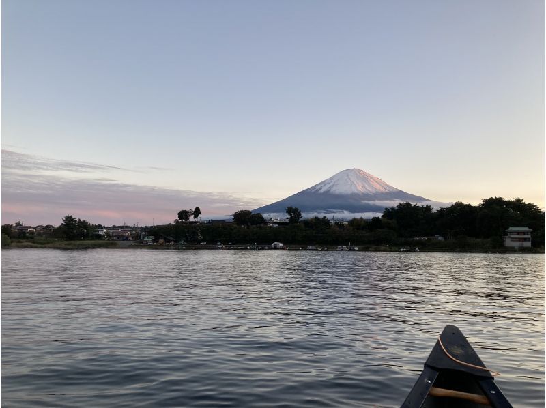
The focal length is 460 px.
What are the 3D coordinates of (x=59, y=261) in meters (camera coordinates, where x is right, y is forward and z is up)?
(-31.04, 66.94, -8.37)

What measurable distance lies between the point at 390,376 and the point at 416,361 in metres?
1.63

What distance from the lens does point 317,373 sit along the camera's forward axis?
10.5 meters

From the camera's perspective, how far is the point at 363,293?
2866 centimetres

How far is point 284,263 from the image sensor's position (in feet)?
218

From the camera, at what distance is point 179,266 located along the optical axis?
192ft

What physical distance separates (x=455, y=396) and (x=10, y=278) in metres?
37.3

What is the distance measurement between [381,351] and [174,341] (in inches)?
237

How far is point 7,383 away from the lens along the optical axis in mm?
9773

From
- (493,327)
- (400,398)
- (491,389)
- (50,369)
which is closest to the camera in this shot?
(491,389)

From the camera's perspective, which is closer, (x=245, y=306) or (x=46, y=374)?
(x=46, y=374)

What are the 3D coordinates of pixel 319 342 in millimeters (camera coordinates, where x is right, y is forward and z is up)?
(1402, 13836, -4144)

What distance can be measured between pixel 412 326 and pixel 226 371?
8.62 meters

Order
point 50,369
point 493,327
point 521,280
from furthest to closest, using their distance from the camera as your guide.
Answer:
point 521,280
point 493,327
point 50,369

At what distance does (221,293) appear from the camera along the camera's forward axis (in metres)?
27.2

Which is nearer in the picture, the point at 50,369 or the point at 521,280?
the point at 50,369

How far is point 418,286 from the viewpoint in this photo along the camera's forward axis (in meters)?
33.8

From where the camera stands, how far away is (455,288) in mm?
31938

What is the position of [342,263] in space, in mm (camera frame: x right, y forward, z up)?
(10026, 66125, -8558)

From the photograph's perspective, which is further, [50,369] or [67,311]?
[67,311]

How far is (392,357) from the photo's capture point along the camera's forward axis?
12.1 m

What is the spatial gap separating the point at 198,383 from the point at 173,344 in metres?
3.80

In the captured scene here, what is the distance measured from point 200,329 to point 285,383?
6.58 meters
